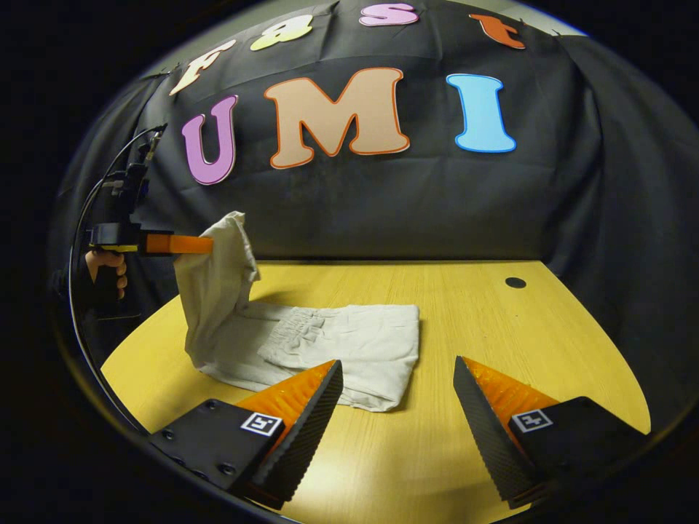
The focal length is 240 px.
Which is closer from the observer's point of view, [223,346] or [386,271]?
[223,346]

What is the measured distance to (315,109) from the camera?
49.8cm

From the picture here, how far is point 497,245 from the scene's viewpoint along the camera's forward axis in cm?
57.0

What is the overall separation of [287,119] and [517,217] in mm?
706

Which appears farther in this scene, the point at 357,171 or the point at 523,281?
the point at 357,171

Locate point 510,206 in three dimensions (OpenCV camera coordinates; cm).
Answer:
(42.1, -17.6, 50.2)

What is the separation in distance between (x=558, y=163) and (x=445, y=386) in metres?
0.68

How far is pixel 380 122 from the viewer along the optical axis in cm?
50.4

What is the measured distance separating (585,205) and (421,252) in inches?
22.08

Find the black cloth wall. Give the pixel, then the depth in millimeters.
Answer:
(381, 204), 612 millimeters

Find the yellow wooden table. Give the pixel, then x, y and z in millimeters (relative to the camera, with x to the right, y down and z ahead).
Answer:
(483,319), at (251, 127, 383)

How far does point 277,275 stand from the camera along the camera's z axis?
71.6 centimetres

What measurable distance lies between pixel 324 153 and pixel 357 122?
0.13 meters

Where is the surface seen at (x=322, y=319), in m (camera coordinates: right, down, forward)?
(-0.052, 0.119, 0.423)

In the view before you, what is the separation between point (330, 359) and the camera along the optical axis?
0.32 meters

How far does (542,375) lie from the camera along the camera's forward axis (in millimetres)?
220

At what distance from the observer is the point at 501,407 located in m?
0.07

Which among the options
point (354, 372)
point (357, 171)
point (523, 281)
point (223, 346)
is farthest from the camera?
point (357, 171)

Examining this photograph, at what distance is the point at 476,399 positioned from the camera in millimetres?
85
